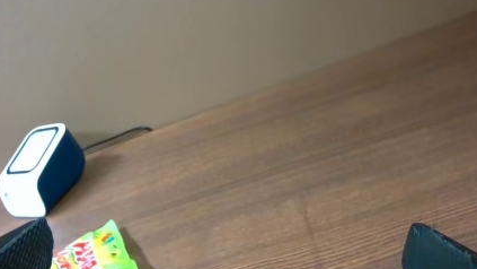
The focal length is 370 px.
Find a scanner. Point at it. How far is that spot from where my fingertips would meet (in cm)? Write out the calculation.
Where the fingertips would meet: at (227, 239), depth ≈ 9.5 cm
Scanner: at (40, 168), depth ≈ 50.5 cm
Ahead = object depth − fingertip depth = 50.5 − 9.5 = 41.0 cm
Right of the fingertips ≈ -26.0 cm
Down from the fingertips ≈ 5.4 cm
Total distance = √(ahead² + right² + down²) = √(41.0² + (-26.0)² + 5.4²) = 48.8 cm
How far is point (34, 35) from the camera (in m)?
0.56
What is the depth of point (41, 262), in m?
0.09
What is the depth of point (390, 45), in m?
0.62
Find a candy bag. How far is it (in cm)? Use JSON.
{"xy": [85, 265], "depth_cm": 34.6}
